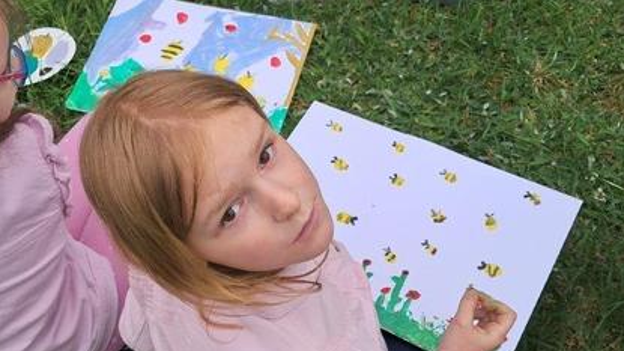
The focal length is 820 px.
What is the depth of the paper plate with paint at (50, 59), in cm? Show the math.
Opposite edges: (17, 43), (76, 43)
Physical size ~ 15.2 cm
Apparent size = 76 - 17 = 59 px
Depth = focal length * physical size / apparent size = 820 * 15.2 / 59 = 211.3 cm
